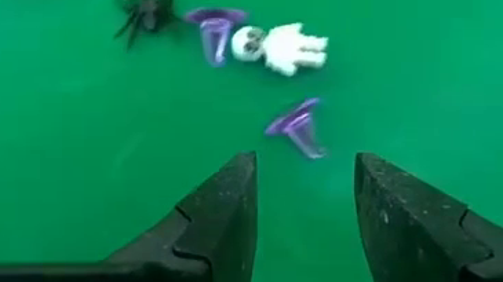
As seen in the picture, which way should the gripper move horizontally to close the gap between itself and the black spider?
left
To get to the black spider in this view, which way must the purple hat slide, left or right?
left
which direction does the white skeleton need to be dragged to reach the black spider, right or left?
left
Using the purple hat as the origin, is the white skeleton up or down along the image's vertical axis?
up
